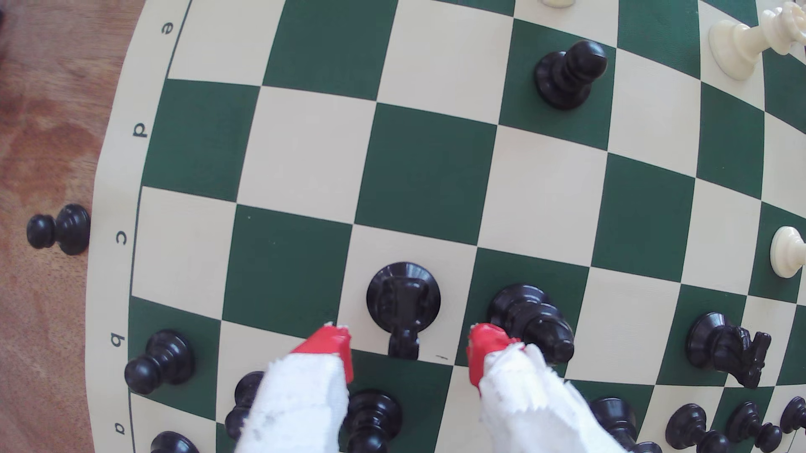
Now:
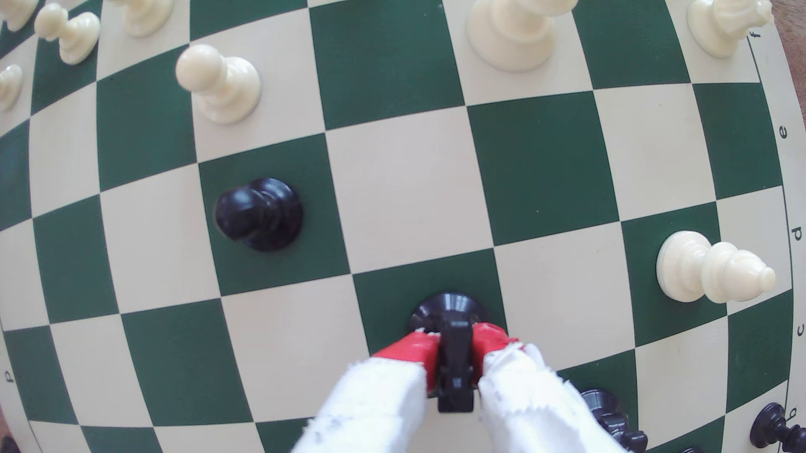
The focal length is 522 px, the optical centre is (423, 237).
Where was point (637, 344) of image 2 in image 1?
[750, 294]
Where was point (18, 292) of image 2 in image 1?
[228, 45]
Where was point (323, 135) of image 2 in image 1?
[617, 51]
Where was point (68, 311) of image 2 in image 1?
[304, 81]
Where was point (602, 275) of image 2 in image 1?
[745, 232]
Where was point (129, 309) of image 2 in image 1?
[395, 103]
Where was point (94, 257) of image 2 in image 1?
[372, 45]
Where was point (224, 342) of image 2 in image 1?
[486, 165]
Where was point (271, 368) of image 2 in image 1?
[520, 202]
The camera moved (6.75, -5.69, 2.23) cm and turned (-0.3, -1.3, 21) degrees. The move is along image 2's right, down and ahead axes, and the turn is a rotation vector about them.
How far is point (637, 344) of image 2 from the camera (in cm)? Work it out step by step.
Same point in image 1: (750, 294)
Lens distortion: too large to triangulate
Depth: about 13.6 cm
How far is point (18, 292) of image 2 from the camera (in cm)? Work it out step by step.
Same point in image 1: (228, 45)
Lens distortion: too large to triangulate
Depth: about 12.6 cm
